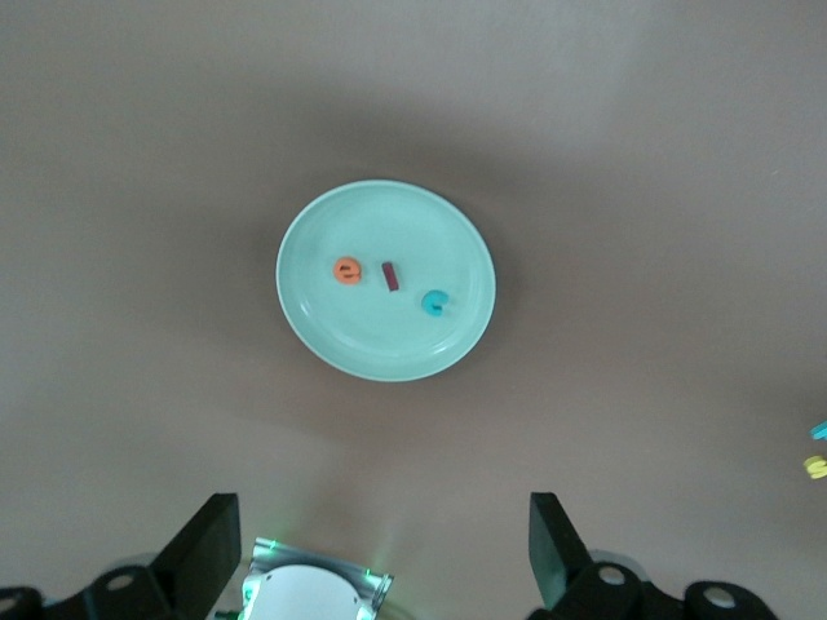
Input: Is the green plate located at (x=375, y=332) beyond where the jaws end up after a 400 mm advance along their pointing direction?
A: Yes B: No
Output: B
Input: Operator check: the green plate located at (x=375, y=332) left or right of TCP?
A: left B: right
Output: A
